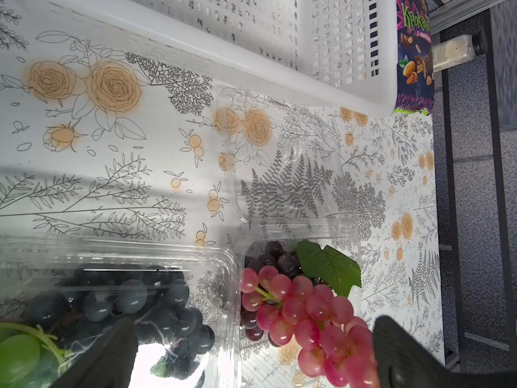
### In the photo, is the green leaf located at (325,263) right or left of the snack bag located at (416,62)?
left

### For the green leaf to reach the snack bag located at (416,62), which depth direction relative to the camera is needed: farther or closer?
farther

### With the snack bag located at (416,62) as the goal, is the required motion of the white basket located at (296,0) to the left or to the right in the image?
right

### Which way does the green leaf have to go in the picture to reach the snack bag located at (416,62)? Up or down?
up

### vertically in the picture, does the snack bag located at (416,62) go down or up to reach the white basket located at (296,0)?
up

